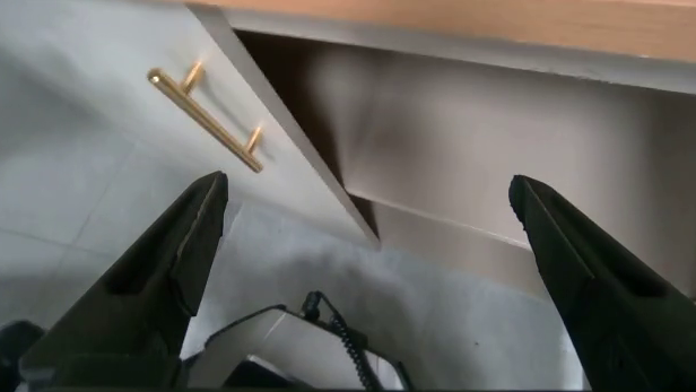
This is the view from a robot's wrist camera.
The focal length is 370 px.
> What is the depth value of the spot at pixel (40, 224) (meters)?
0.549 m
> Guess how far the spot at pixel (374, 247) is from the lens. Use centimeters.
85.8 cm
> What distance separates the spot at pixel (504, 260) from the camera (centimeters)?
70.6 cm
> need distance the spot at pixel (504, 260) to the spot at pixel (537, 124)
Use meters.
0.313 m
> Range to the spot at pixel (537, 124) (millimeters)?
484 mm
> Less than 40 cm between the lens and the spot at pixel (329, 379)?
no
